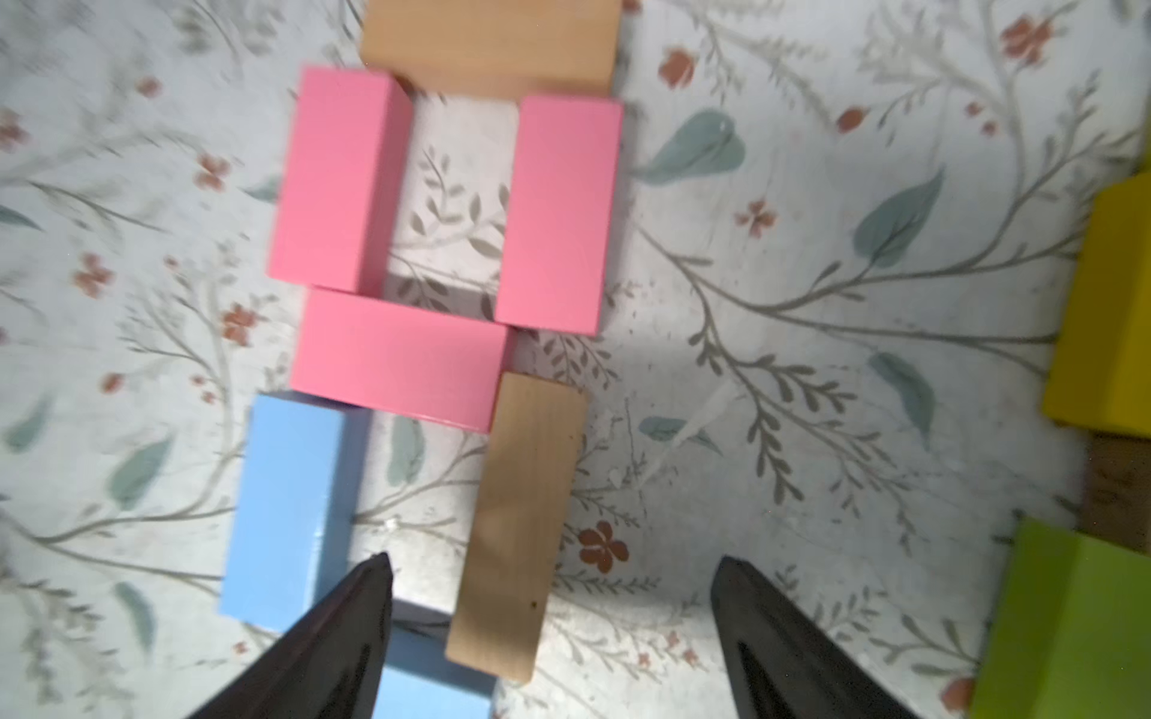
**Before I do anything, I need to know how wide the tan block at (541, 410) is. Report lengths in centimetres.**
approx. 2.3 cm

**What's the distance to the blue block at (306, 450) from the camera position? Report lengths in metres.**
approx. 0.115 m

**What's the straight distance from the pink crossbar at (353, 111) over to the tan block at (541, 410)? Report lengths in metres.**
approx. 0.097 m

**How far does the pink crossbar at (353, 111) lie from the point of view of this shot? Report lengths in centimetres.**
approx. 11.7 cm

